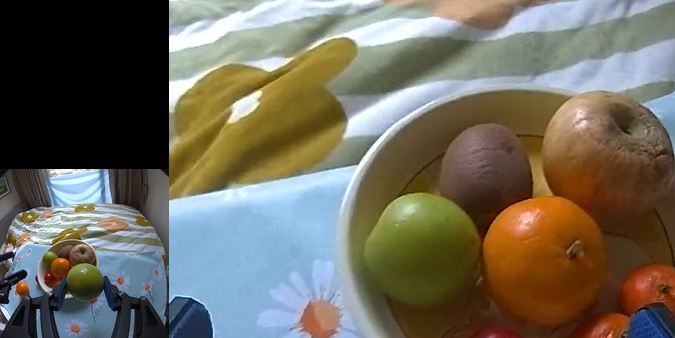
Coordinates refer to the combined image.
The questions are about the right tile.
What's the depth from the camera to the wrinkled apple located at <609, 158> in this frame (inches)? 8.7 in.
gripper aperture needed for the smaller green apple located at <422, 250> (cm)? 5.2 cm.
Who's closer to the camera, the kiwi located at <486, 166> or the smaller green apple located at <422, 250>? The smaller green apple.
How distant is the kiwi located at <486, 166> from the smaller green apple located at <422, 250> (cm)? 6.2 cm.
